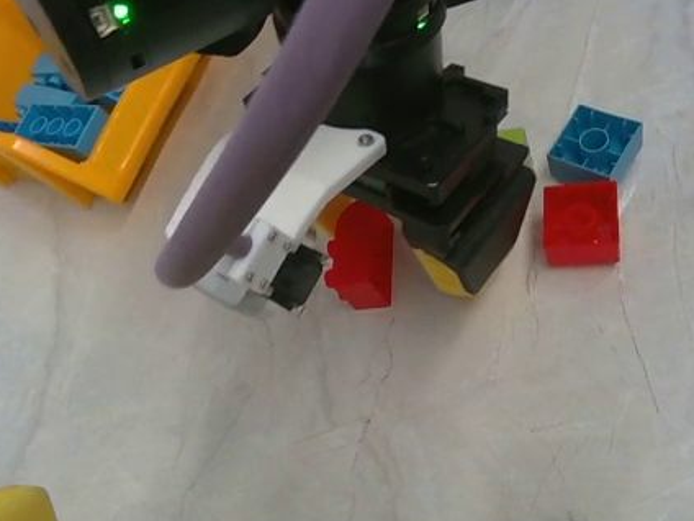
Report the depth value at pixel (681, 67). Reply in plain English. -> The depth is 31.6 cm.
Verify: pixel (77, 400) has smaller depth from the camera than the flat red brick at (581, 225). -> no
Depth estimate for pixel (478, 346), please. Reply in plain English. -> Close to 29.4 cm.
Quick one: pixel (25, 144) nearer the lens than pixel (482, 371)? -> no
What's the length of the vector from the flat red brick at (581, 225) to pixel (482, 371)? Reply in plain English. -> ~7.8 cm
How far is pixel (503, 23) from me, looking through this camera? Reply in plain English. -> Its depth is about 37.3 cm.
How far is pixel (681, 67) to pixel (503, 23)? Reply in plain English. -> They're about 10.4 cm apart.
